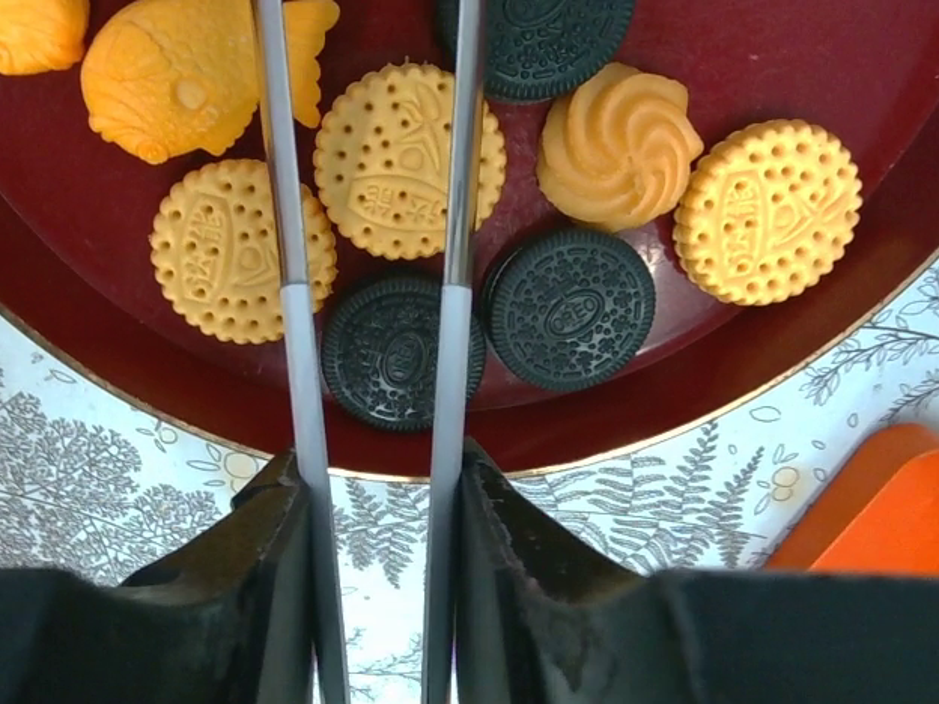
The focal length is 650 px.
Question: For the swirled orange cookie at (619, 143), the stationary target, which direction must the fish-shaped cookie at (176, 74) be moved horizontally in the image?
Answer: right

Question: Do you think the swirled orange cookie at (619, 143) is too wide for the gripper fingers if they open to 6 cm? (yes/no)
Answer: no

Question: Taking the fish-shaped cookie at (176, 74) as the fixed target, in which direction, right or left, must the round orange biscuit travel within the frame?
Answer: left

